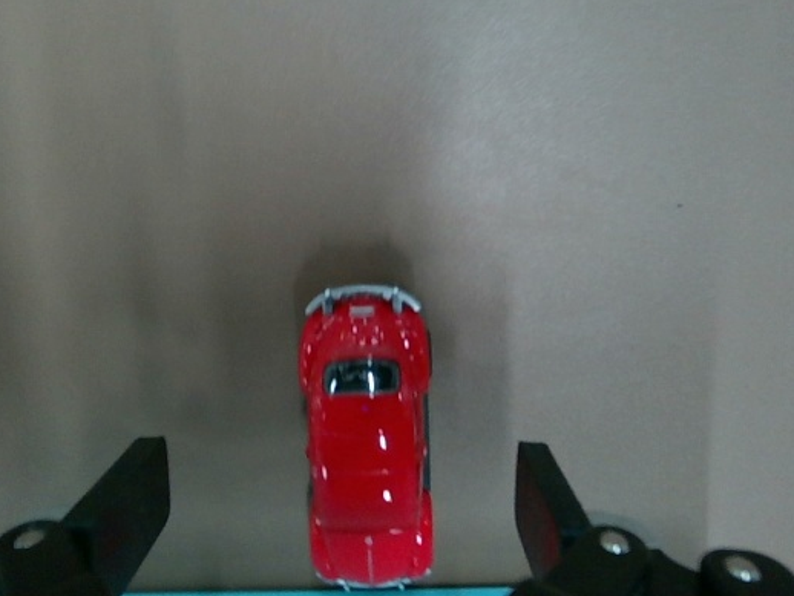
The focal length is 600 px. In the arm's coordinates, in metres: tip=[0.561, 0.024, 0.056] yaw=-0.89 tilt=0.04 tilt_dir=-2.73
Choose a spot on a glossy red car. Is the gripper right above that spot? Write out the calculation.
Glossy red car: pixel (364, 360)
Spot straight below the gripper: (352, 424)
Error right in the image ≈ 0.004 m
Error up in the image ≈ 0.019 m
Image right, in the arm's axes = (cos(yaw), sin(yaw)) = (cos(-0.89), sin(-0.89)) = (0.629, -0.777)
Image up, in the arm's axes = (-sin(yaw), cos(yaw)) = (0.777, 0.629)
Move = error right · image right + error up · image up = 0.004 · (0.629, -0.777) + 0.019 · (0.777, 0.629) = (0.017, 0.009) m
Goal = tip + move = (0.561, 0.024) + (0.017, 0.009) = (0.578, 0.033) m
Distance to move = √(0.017² + 0.009²) = 0.019 m
Lined up (within 0.02 m)? 0.019 < 0.02, so yes
